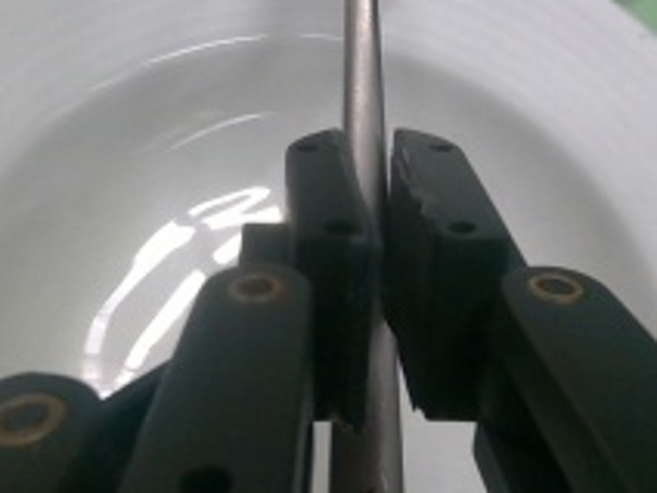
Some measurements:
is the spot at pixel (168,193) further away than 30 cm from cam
nope
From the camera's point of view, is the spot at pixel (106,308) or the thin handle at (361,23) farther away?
the spot at pixel (106,308)
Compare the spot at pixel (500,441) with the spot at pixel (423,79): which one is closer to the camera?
That would be the spot at pixel (500,441).
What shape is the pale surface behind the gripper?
Round and curved, like a bowl
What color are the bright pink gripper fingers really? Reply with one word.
Black
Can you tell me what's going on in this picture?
A dark two-fingered gripper is closed around a thin metal rod, with a shiny white dish behind it.
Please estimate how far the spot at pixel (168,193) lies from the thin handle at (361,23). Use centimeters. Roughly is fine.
About 6 cm, straight-line.
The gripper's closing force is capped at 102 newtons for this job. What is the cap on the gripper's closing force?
The closing force is capped at 102 newtons.
